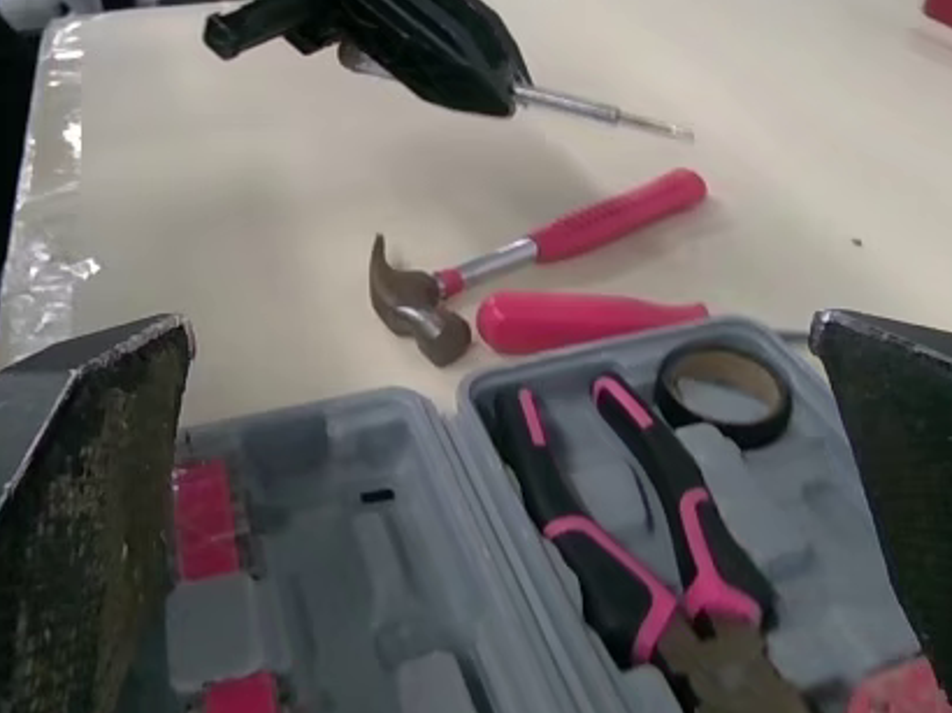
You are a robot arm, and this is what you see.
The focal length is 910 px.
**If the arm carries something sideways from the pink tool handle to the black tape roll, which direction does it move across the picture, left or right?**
right

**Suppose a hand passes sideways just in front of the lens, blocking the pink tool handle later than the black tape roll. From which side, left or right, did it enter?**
right

